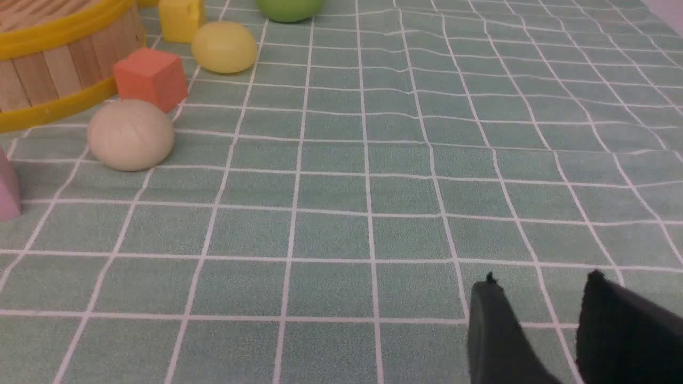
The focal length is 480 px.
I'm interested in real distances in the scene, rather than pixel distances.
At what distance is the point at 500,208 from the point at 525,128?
10.4 centimetres

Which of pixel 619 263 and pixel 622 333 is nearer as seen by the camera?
pixel 622 333

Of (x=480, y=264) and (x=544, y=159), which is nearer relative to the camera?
(x=480, y=264)

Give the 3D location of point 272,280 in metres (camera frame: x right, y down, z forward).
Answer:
(-0.043, 0.043, 0.264)

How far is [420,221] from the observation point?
30.1 cm

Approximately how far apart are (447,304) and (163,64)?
0.26m

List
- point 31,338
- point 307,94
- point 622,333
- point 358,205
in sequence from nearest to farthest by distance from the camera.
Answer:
point 622,333 → point 31,338 → point 358,205 → point 307,94

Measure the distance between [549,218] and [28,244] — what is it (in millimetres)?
313

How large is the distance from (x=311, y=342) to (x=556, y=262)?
149mm

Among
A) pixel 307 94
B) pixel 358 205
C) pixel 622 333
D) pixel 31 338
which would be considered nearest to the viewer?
pixel 622 333

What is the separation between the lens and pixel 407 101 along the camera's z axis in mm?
405

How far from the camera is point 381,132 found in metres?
0.37

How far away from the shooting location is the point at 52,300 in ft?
0.82

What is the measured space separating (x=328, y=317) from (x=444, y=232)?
0.302ft

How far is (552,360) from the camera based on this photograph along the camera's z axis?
0.23 metres

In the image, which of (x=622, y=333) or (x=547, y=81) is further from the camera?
(x=547, y=81)

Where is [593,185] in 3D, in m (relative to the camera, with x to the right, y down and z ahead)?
(0.166, -0.010, 0.335)

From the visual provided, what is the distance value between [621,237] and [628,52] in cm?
28.4

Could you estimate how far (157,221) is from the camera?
293mm

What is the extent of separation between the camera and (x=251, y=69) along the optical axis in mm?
438

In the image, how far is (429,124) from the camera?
0.38 m

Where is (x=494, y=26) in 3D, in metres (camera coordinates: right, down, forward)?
(0.155, -0.189, 0.525)

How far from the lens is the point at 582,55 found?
0.49 meters
